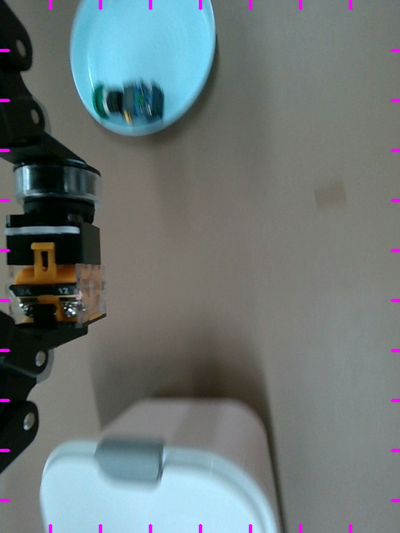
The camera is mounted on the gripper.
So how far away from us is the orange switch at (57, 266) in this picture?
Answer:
~4.9 inches
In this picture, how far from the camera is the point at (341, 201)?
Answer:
~13.3 inches
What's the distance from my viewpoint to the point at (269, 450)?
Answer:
~15.8 inches
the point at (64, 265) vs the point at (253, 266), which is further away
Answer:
the point at (253, 266)
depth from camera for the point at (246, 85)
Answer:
~13.9 inches
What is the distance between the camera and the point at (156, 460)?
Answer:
~10.7 inches
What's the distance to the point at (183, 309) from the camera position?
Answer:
~16.3 inches
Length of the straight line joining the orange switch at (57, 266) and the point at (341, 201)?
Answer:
~12.0 inches
